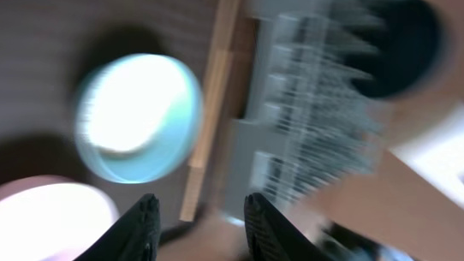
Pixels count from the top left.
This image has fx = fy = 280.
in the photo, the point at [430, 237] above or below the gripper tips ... below
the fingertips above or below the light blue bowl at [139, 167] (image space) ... below
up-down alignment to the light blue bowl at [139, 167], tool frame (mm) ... down by 104
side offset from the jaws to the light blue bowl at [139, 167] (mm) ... left by 60
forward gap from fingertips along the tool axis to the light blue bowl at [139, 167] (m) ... 0.155
